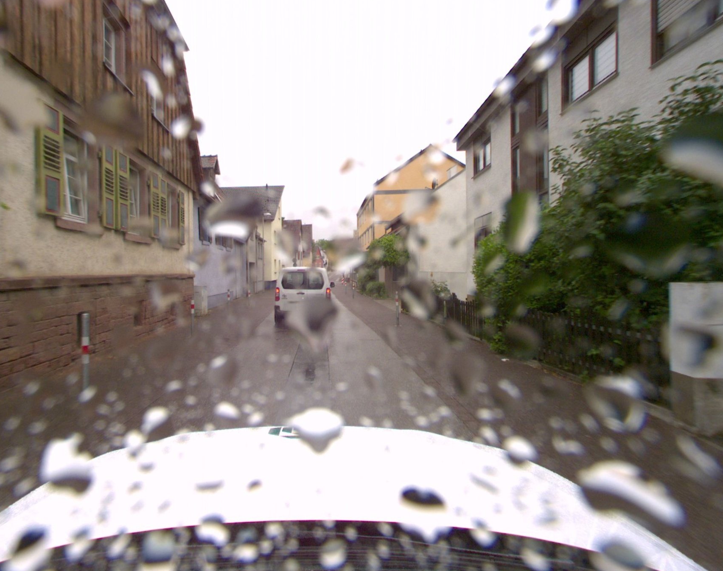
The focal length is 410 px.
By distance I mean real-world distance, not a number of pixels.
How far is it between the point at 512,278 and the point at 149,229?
7.47 meters

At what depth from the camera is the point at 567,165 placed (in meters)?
5.79

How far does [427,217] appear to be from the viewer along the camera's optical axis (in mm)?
23986

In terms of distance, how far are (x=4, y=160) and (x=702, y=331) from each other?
24.3 ft

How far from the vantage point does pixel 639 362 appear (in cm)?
483

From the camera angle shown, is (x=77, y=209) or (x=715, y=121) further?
(x=77, y=209)

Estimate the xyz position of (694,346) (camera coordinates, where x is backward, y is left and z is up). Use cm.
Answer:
(-428, -295, -53)

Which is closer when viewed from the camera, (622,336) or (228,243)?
(622,336)

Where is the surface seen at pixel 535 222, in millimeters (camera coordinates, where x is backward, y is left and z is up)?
(-7276, -2777, 1037)

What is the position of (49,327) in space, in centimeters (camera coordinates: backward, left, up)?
(-414, 351, -47)

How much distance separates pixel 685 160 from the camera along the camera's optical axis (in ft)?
14.4

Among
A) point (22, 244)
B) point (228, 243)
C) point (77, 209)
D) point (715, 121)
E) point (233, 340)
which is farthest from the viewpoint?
point (228, 243)

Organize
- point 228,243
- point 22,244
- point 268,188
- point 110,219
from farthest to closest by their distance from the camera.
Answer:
1. point 268,188
2. point 228,243
3. point 110,219
4. point 22,244

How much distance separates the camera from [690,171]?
4.40 metres

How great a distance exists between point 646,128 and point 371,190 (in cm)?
3692

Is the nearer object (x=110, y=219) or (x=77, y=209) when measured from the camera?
(x=77, y=209)

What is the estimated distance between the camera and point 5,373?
13.8 feet

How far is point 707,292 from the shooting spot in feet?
14.1

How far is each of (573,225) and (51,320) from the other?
21.8 feet

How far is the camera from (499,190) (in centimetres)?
1309

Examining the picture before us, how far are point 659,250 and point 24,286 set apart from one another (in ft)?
23.4

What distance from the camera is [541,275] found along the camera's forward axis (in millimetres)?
7102

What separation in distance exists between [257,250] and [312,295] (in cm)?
2029
